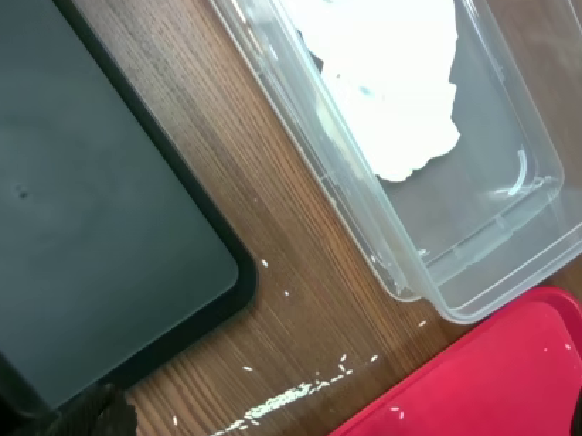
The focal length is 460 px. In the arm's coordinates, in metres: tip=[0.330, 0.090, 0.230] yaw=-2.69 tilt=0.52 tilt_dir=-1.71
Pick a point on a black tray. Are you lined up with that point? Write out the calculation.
Black tray: at (29, 203)
Going straight down, the gripper lands at: (248, 282)
Error right in the picture ≈ -0.136 m
Error up in the picture ≈ 0.052 m
Picture right, in the arm's axes = (cos(yaw), sin(yaw)) = (cos(-2.69), sin(-2.69)) = (-0.900, -0.436)
Picture up, in the arm's axes = (-sin(yaw), cos(yaw)) = (0.436, -0.900)
Move = error right × picture right + error up × picture up = -0.136 × (-0.900, -0.436) + 0.052 × (0.436, -0.900) = (0.145, 0.012) m
New position = tip + move = (0.330, 0.090) + (0.145, 0.012) = (0.475, 0.102) m
Distance to move = √(0.145² + 0.012²) = 0.145 m
Lined up (within 0.02 m)? 0.145 ≥ 0.02, so no
